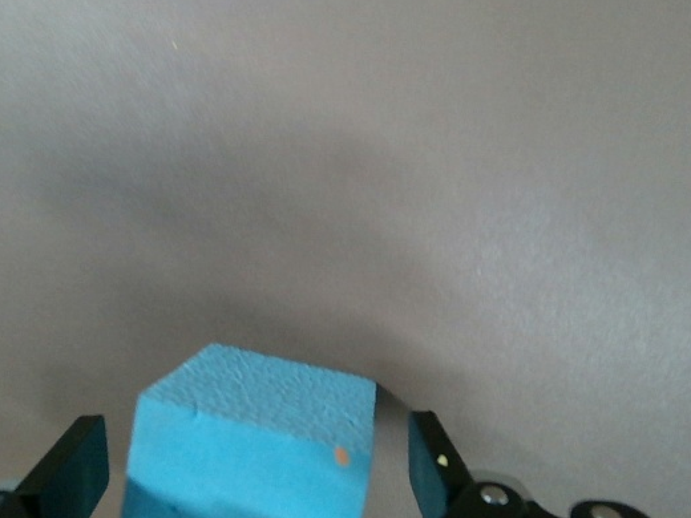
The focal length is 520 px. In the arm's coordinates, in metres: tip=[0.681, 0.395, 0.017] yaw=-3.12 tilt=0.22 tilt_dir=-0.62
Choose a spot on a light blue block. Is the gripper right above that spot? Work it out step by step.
Light blue block: pixel (250, 456)
Where the gripper would land: (259, 418)
Gap right in the picture ≈ 0.009 m
Gap up in the picture ≈ 0.007 m, ignoring height (the point only appears below the landing spot because of the viewpoint)
Picture right, in the arm's axes = (cos(yaw), sin(yaw)) = (cos(-3.12), sin(-3.12)) = (-1.000, -0.022)
Picture up, in the arm's axes = (-sin(yaw), cos(yaw)) = (0.022, -1.000)
Move = gap right · picture right + gap up · picture up = 0.009 · (-1.000, -0.022) + 0.007 · (0.022, -1.000) = (-0.009, -0.007) m
Target = tip + move = (0.681, 0.395) + (-0.009, -0.007) = (0.672, 0.388) m
Length of the move = √((-0.009)² + (-0.007)²) = 0.011 m
Lined up (within 0.02 m)? 0.011 < 0.02, so yes
